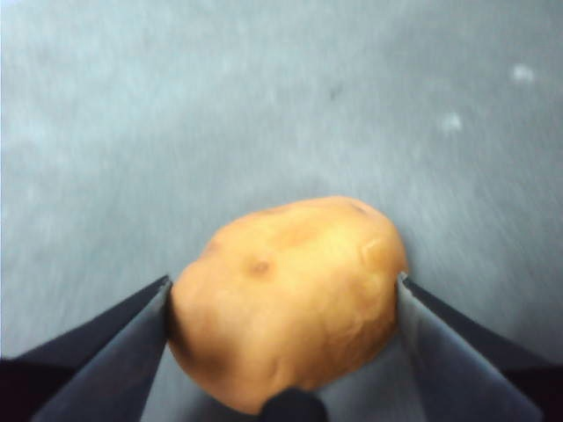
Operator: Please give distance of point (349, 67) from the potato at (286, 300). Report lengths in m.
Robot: About 0.206 m
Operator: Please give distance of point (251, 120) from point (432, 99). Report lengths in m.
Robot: About 0.110 m
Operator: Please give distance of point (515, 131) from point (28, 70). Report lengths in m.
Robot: About 0.323 m
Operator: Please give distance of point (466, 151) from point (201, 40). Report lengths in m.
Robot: About 0.206 m
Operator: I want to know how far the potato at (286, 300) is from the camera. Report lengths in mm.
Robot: About 103 mm
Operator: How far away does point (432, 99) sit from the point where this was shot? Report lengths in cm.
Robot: About 24.0 cm
